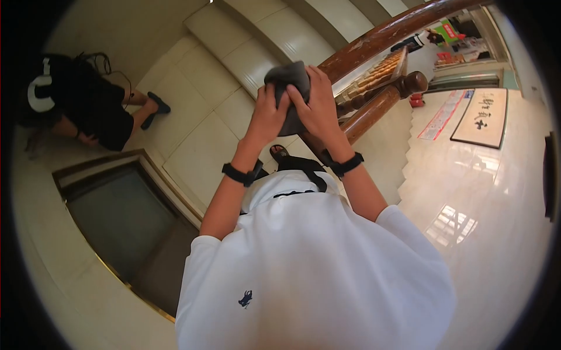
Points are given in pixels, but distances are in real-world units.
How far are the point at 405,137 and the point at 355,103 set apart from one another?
58.77 inches

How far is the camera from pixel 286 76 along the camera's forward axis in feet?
0.967

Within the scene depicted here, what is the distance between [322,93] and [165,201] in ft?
4.485

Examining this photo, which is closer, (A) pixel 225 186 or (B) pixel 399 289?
(B) pixel 399 289

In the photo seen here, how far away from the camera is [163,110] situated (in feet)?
3.686

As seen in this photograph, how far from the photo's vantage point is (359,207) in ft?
1.195

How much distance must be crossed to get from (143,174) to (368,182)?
1560 mm

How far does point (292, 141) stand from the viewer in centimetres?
136.6

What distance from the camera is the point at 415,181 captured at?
1.542 m

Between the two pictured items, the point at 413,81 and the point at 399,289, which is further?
the point at 413,81

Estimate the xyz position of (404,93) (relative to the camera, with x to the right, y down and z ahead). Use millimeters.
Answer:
(495, -345, 555)

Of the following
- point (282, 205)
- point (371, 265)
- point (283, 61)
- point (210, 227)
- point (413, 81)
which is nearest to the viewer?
point (371, 265)

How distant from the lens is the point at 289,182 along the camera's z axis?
48.2cm

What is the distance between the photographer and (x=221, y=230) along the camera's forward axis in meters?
0.342

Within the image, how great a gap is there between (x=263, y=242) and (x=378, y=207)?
0.253 meters

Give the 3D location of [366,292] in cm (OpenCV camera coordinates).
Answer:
(10.3, 14.3, 17.1)

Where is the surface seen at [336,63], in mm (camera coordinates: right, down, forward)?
(148, -316, 413)

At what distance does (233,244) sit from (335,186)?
1.051 feet

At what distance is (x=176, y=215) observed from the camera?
1.207m

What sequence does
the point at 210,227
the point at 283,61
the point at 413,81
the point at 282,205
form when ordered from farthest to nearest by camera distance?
the point at 283,61, the point at 413,81, the point at 282,205, the point at 210,227

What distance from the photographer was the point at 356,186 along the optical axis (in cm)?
35.6

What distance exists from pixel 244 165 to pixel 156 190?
1.223m

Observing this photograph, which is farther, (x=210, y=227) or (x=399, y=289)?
(x=210, y=227)
